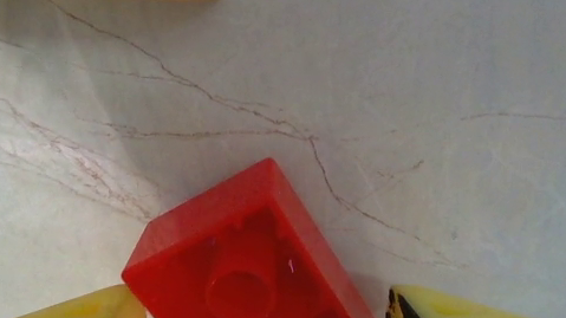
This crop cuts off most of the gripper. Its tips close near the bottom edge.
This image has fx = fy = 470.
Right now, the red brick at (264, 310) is 0.8 centimetres from the gripper tips.
